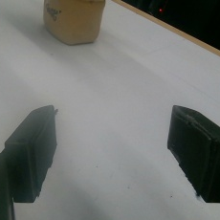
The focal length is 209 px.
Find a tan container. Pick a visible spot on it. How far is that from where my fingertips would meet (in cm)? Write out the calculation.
Where the fingertips would meet: at (112, 126), depth ≈ 11.2 cm
Tan container: at (74, 18), depth ≈ 25.3 cm
Ahead = object depth − fingertip depth = 25.3 − 11.2 = 14.1 cm
Right of the fingertips ≈ -3.6 cm
Down from the fingertips ≈ -12.3 cm
Distance = √(ahead² + right² + down²) = √(14.1² + (-3.6)² + (-12.3)²) = 19.1 cm
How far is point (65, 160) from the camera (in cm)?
15.1
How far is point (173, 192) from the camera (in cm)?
15.1
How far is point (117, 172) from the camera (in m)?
0.15
